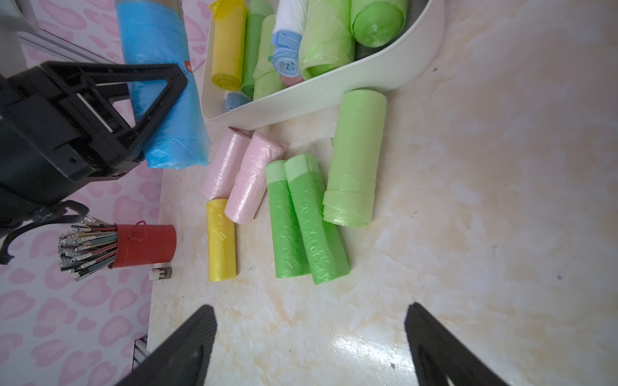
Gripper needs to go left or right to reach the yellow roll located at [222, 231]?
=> Left
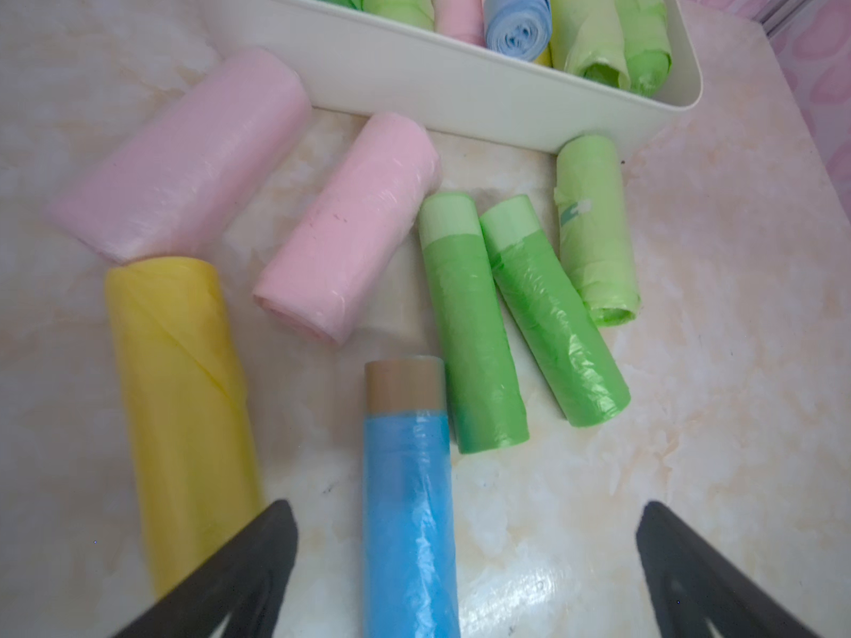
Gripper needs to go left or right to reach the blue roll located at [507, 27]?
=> Right
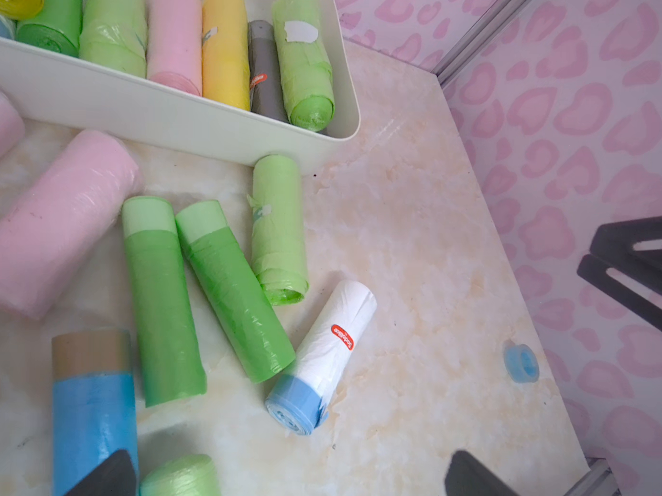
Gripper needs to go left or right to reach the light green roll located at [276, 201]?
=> Left
